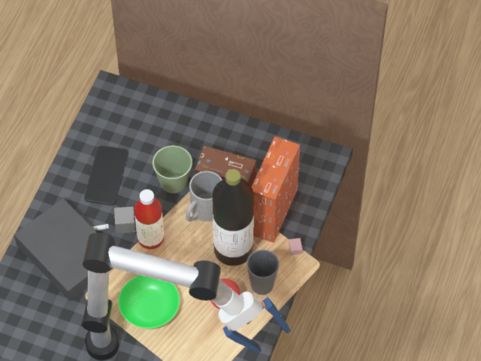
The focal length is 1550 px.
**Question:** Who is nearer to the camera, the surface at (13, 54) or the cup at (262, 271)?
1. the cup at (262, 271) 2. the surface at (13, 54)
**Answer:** 1.

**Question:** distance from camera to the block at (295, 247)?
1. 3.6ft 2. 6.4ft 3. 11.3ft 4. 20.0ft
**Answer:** 3.

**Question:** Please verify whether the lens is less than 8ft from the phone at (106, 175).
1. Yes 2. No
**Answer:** 2.

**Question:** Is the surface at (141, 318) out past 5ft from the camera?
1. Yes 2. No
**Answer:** 1.

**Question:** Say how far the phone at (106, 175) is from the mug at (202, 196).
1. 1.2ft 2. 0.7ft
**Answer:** 2.

